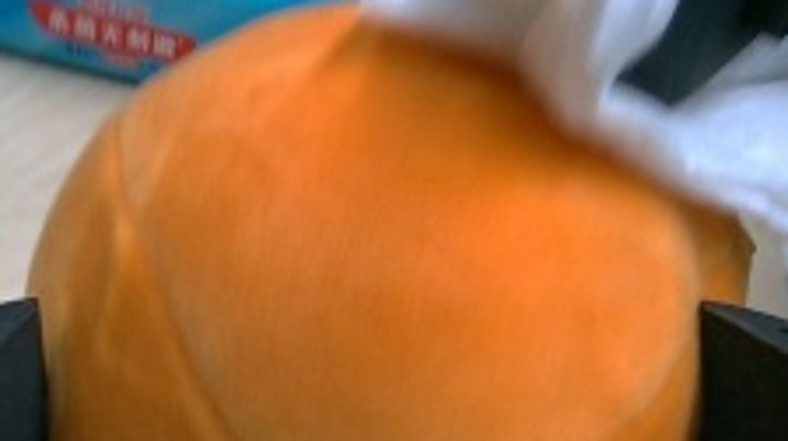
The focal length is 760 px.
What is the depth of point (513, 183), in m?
0.088
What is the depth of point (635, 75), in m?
0.087
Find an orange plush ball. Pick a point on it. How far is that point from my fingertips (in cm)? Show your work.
Where the fingertips would meet: at (358, 338), depth ≈ 11.4 cm
Orange plush ball: at (369, 285), depth ≈ 7.4 cm
Forward = object depth - fingertip depth = 7.4 - 11.4 = -4.0 cm
Right of the fingertips ≈ -0.2 cm
Down from the fingertips ≈ -0.8 cm
Straight-line distance = sqrt(forward^2 + right^2 + down^2) = sqrt((-4.0)^2 + (-0.2)^2 + (-0.8)^2) = 4.1 cm
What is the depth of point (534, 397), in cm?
8.1
